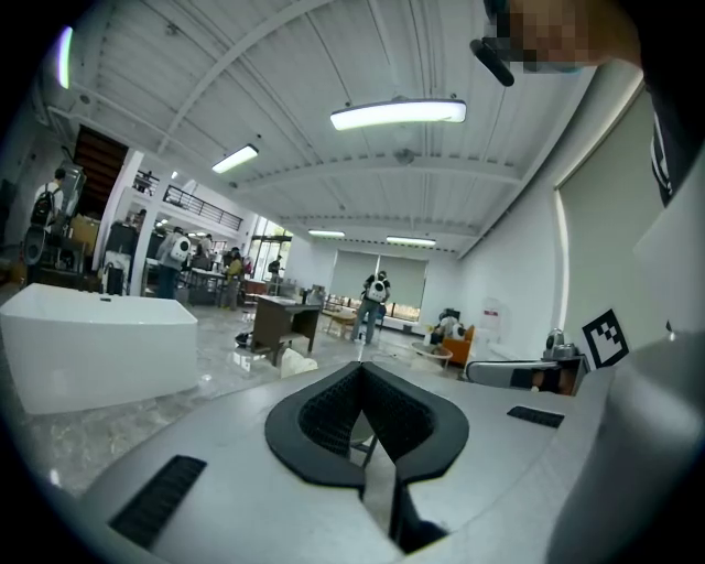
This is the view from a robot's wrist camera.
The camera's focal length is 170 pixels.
So how far away from us is the point at (304,354) in this picture (cm)? Answer in JSON. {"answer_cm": 225}
As seen in the photo, which lies farther from the camera: the point at (216,293) or the point at (324,235)? Answer in JSON. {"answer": "point at (324,235)"}
Between the point at (310,312) and the point at (323,128), which is at greater depth? Answer in JSON. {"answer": "point at (310,312)"}
Estimate the camera's range to the point at (479,314). Report lengths in cm. Answer in JSON. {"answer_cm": 282}
what is distance of the point at (317,195) to the camera
Report lengths in cm. Answer in JSON. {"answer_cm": 325}
Any idea how far the point at (216,293) is from the point at (310,312) (cm)? Answer in JSON. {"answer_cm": 276}
